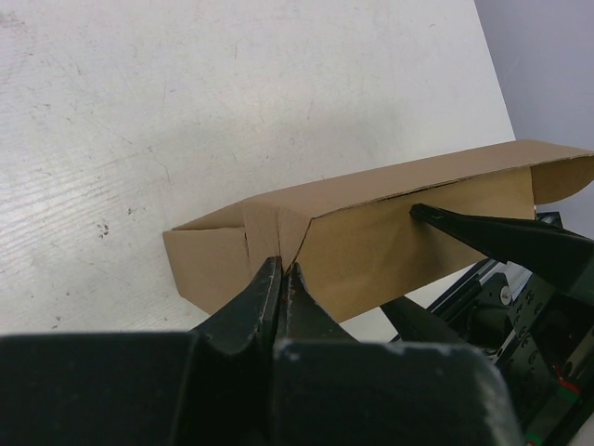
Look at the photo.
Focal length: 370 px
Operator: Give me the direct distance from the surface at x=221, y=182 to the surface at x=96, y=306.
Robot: about 6.0 inches
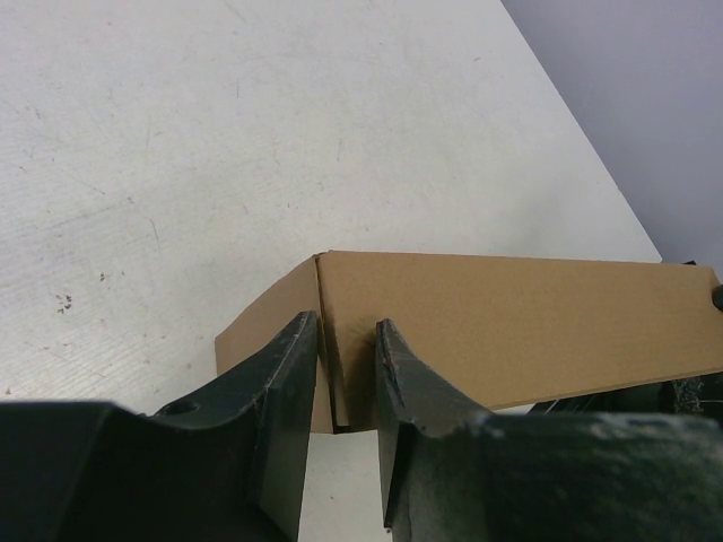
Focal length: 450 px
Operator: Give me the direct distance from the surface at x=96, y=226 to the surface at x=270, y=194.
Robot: about 5.0 inches
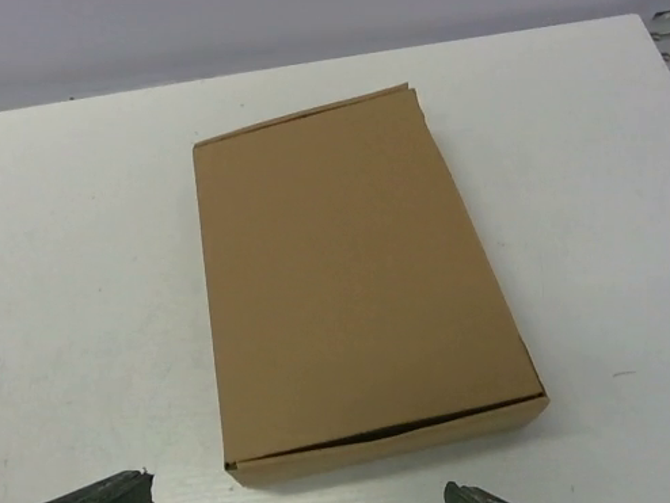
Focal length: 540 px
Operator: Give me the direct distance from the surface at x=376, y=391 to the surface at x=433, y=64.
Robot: about 13.5 inches
